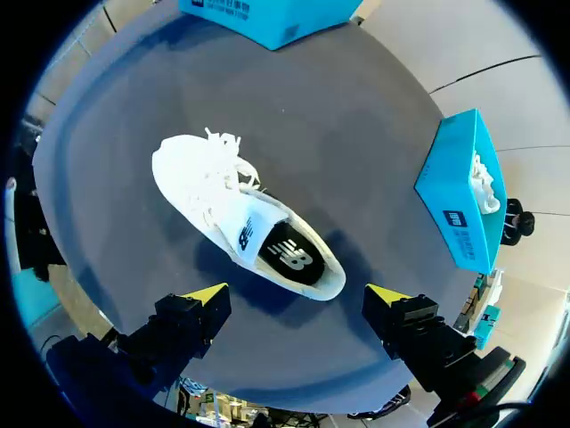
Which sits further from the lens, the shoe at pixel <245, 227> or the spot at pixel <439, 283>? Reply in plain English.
It would be the spot at pixel <439, 283>.

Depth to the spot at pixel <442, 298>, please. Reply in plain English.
0.428 m, roughly.

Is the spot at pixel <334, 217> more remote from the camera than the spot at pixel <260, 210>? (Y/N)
Y

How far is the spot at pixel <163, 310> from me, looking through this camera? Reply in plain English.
The camera is 0.063 m from the spot at pixel <163, 310>.

